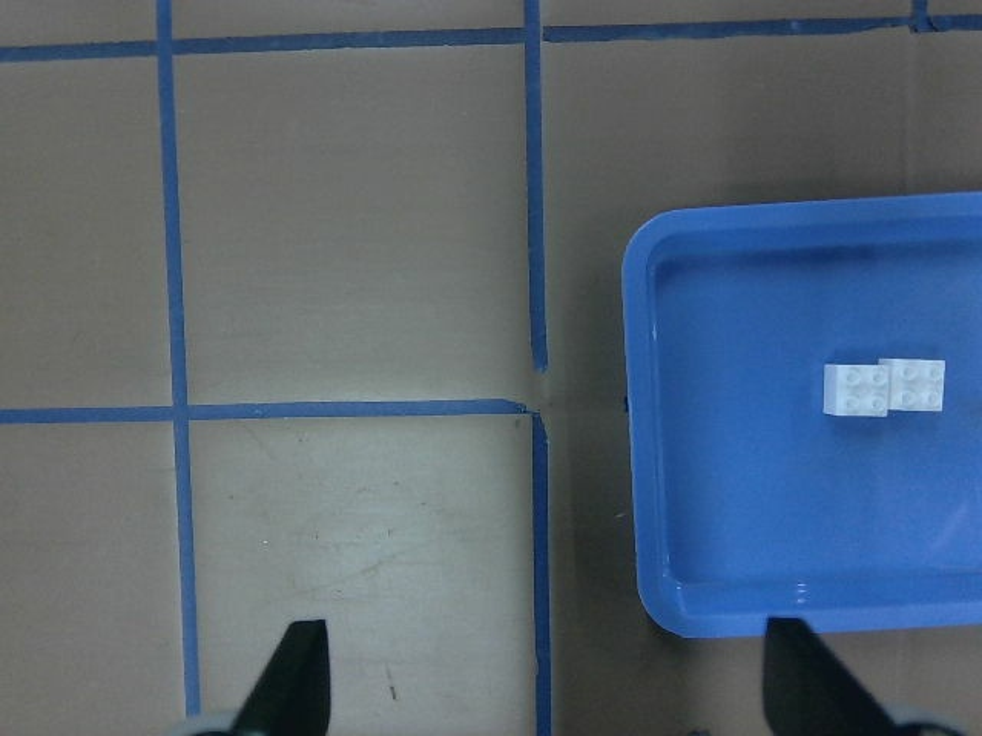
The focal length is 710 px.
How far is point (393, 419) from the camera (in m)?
0.48
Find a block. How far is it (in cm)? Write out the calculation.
Position in the image: (856, 390)
Opposite edges: (855, 416), (857, 365)
Apparent size = sqrt((857 - 855)^2 + (416 - 365)^2) = 51 px
True size: about 3.2 cm
Depth = focal length * true size / apparent size = 710 * 3.2 / 51 = 44.5 cm
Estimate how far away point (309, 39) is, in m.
0.46
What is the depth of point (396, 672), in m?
0.48
